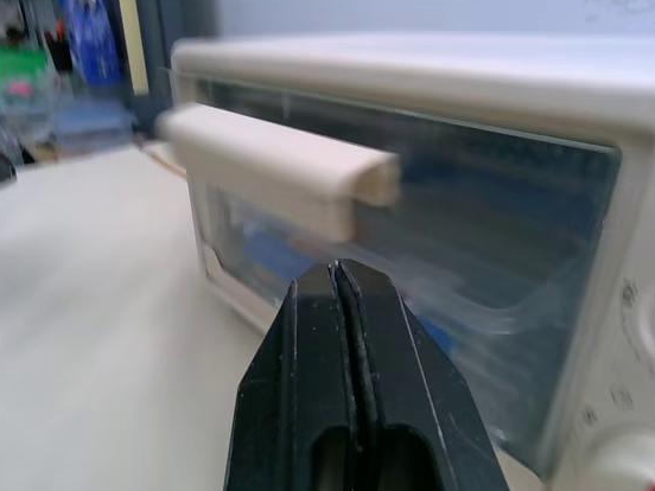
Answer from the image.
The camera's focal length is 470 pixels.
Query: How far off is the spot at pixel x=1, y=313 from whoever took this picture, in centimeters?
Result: 37.5 cm
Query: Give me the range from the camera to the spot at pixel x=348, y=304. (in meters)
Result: 0.076 m
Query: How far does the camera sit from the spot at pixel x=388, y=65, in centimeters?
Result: 17.8 cm
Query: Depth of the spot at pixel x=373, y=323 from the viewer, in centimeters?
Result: 7.1 cm
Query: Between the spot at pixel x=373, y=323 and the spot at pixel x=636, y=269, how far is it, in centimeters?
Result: 11.0 cm
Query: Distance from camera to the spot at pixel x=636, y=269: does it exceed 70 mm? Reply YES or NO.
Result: YES
